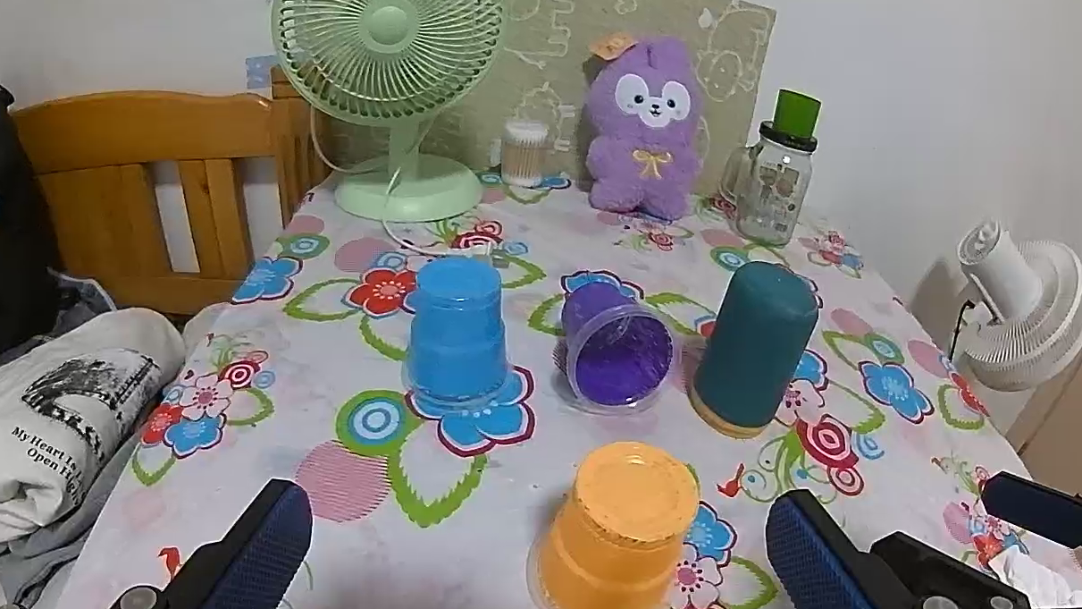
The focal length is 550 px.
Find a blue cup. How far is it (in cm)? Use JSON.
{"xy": [457, 363], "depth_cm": 33.9}
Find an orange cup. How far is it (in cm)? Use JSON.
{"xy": [611, 548], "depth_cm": 20.5}
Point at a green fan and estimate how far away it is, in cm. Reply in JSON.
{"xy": [388, 12], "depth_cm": 39.9}
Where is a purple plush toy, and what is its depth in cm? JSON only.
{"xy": [641, 100], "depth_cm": 59.1}
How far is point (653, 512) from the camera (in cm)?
20.9
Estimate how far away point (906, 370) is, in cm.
44.7
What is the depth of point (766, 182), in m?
0.591
